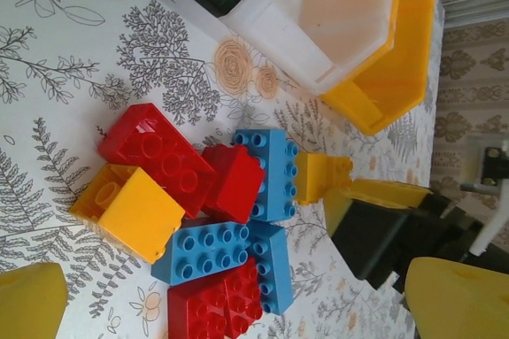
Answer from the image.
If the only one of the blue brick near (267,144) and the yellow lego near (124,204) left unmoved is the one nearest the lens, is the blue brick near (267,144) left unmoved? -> no
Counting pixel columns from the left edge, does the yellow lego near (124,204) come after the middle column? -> no
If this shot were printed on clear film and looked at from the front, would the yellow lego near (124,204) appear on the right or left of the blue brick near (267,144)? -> left
